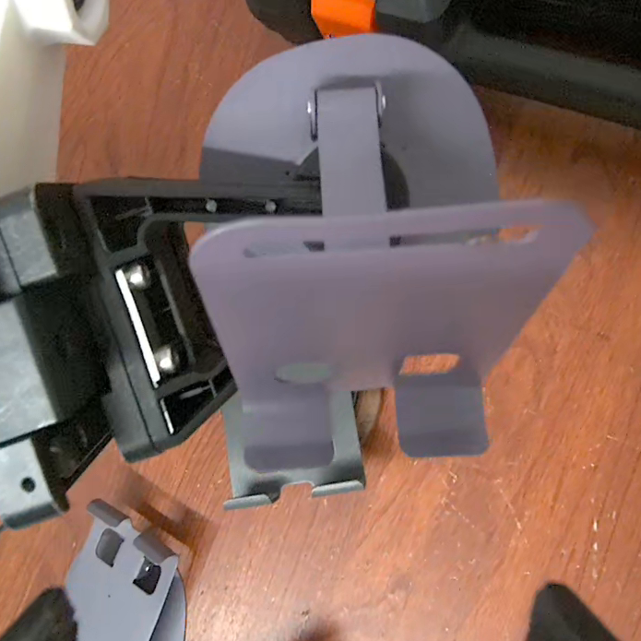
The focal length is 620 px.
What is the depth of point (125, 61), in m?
0.436
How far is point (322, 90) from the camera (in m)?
0.167
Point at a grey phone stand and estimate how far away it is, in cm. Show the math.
Position in the image: (321, 112)
Edges: (359, 36), (423, 456)
Span in the image = √((423 − 359)² + (456 − 36)²) = 425 px
Physical span ≈ 10.8 cm
Distance from the camera = focal length × physical span ÷ span in the image = 620 × 10.8 ÷ 425 = 15.8 cm
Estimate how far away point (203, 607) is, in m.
0.332
